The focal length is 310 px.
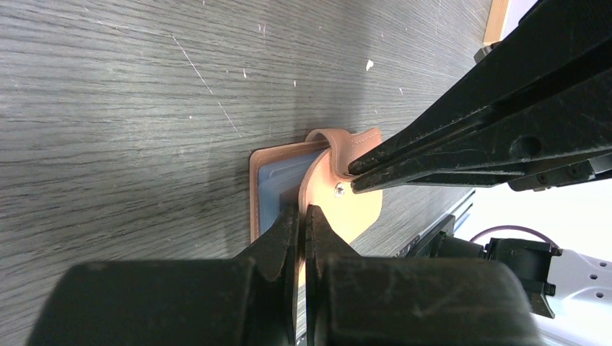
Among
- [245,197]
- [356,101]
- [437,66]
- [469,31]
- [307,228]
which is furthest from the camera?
[469,31]

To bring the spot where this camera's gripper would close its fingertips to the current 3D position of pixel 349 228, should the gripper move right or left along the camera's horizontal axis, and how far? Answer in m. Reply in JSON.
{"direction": "right", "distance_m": 0.028}

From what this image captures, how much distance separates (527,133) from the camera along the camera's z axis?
10.5 cm

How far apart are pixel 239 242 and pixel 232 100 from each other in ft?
0.228

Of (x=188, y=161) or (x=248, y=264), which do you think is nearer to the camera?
(x=248, y=264)

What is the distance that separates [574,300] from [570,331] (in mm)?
388

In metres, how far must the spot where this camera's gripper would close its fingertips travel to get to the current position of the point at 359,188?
0.033

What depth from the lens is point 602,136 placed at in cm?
8.9

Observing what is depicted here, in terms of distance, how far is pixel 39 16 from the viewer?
0.082 meters

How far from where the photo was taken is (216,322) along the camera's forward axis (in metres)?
0.030

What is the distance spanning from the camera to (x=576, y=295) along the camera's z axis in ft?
1.057

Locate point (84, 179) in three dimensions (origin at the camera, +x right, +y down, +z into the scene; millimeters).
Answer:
(-70, 1, 97)

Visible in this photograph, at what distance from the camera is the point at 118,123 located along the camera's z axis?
0.335ft

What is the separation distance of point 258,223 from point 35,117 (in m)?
0.100

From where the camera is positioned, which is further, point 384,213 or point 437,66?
point 437,66

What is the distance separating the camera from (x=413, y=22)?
0.266 meters

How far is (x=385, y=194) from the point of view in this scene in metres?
0.295

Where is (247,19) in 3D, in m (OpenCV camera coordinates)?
(-0.025, -0.067, 0.134)

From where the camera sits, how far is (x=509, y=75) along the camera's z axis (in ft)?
0.351

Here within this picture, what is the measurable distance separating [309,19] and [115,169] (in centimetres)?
12.1

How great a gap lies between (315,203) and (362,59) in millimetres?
118

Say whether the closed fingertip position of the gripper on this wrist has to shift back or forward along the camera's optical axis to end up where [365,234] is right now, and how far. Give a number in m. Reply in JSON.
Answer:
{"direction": "forward", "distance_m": 0.126}

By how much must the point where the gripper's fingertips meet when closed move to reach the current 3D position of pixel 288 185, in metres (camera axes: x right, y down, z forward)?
(-0.007, -0.012, 0.012)

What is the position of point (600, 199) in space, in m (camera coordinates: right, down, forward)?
(0.537, 0.044, 0.561)

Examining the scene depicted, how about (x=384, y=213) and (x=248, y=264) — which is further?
(x=384, y=213)

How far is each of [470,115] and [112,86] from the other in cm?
12.7

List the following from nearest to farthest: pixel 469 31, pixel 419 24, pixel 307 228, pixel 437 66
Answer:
pixel 307 228, pixel 419 24, pixel 437 66, pixel 469 31
